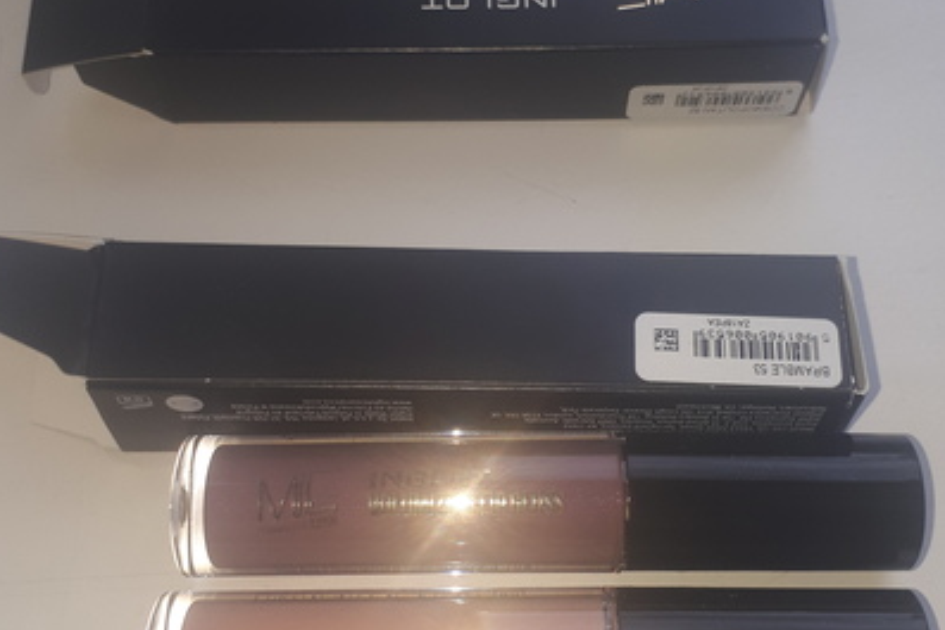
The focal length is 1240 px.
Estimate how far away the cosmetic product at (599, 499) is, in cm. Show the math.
Edge pixels: (170, 504), (934, 504)
True span ≈ 10.4 cm
Apparent span = 934 - 170 = 764 px
Depth = focal length * true span / apparent span = 1240 * 10.4 / 764 = 16.9 cm
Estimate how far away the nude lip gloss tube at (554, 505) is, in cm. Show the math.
Edge pixels: (172, 505), (932, 505)
True span ≈ 10.3 cm
Apparent span = 932 - 172 = 760 px
Depth = focal length * true span / apparent span = 1240 * 10.3 / 760 = 16.8 cm
